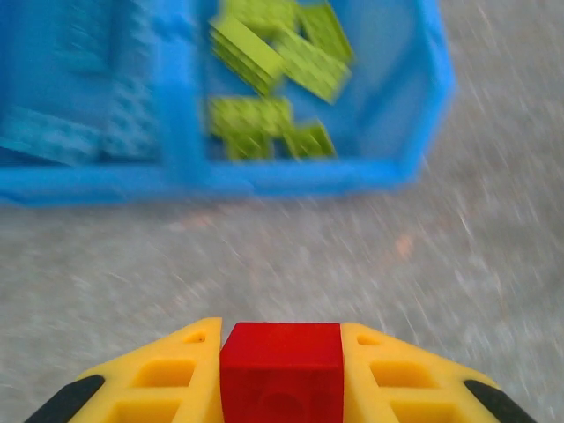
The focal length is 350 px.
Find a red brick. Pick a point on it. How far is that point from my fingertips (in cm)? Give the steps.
Where the fingertips would meet: pixel (282, 340), depth ≈ 9.4 cm
Red brick: pixel (280, 381), depth ≈ 7.8 cm
Ahead = object depth - fingertip depth = 7.8 - 9.4 = -1.6 cm
Right of the fingertips ≈ -0.1 cm
Down from the fingertips ≈ 0.4 cm
Distance = √(ahead² + right² + down²) = √((-1.6)² + (-0.1)² + 0.4²) = 1.7 cm
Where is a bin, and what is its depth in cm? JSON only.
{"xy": [263, 176], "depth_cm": 22.3}
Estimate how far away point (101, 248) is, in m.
0.25
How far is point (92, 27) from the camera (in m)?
0.27
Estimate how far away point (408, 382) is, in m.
0.07
